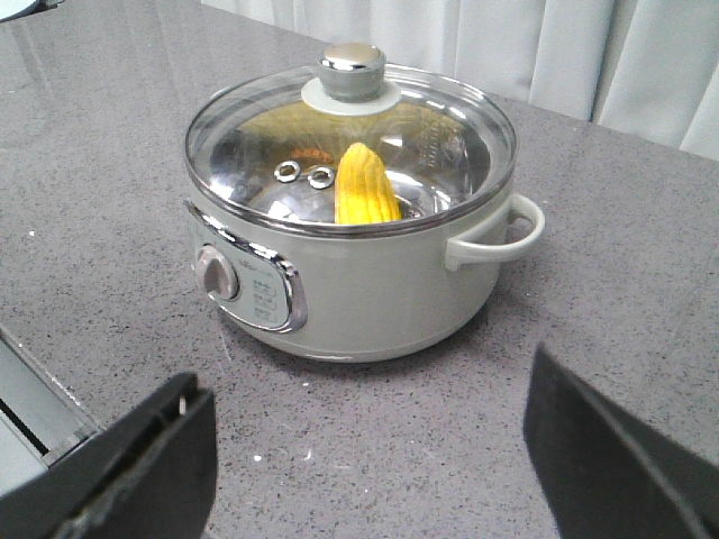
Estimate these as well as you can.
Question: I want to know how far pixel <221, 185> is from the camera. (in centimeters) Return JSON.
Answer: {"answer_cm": 37.9}

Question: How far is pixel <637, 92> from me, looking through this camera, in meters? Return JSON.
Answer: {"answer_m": 0.659}

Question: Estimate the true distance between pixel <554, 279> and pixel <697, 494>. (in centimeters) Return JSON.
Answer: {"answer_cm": 44.2}

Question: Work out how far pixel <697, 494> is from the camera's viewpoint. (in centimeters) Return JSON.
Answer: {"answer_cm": 6.8}

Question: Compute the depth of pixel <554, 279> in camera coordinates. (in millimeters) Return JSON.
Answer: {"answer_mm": 489}

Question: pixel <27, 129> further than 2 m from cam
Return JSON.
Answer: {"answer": false}

